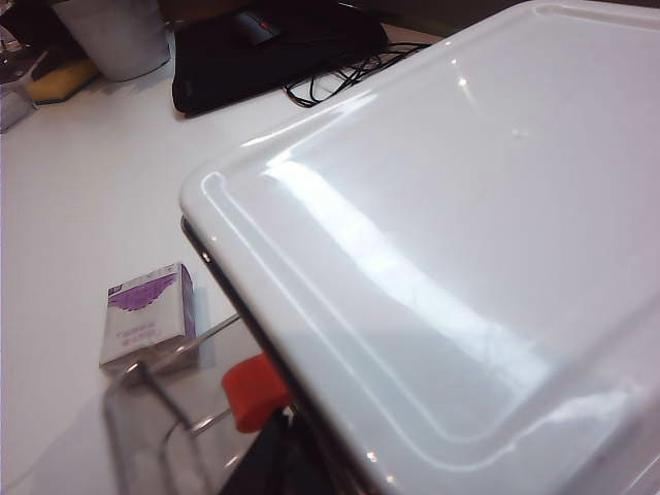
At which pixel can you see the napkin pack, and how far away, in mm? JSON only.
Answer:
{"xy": [150, 315], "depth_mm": 293}

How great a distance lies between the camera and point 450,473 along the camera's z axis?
69 millimetres

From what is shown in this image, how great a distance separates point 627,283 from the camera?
0.276ft

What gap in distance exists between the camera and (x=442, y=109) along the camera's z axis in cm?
13.9

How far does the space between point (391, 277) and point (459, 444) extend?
35mm

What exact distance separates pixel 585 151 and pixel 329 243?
0.064 meters

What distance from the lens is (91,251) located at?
0.422 m

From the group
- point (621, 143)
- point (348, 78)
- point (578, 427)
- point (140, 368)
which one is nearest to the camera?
point (578, 427)

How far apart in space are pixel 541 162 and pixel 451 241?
1.30 inches

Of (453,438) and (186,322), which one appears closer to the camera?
(453,438)

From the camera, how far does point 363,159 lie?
0.129 m

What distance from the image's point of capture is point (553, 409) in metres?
0.073

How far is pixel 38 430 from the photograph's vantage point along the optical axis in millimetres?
288

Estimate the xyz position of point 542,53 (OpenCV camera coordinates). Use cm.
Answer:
(6.6, -6.1, 15.0)

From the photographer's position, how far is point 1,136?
0.712m

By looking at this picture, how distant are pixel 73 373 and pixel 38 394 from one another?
2.4cm

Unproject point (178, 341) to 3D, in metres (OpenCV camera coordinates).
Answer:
(-0.093, 0.057, 0.279)

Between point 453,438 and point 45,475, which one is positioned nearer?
point 453,438
